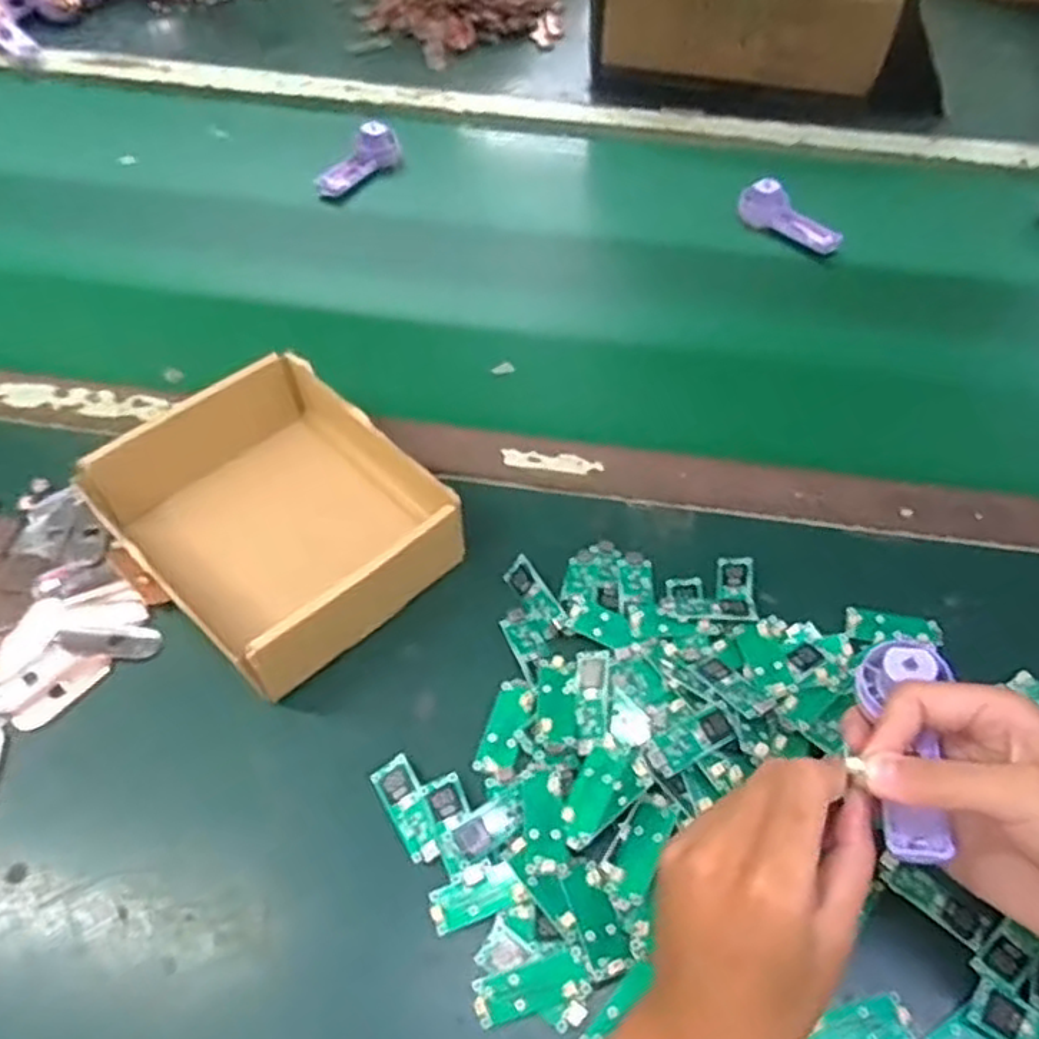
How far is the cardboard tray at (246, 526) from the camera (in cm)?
47.7
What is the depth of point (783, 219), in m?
0.70
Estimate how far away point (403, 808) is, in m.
0.40
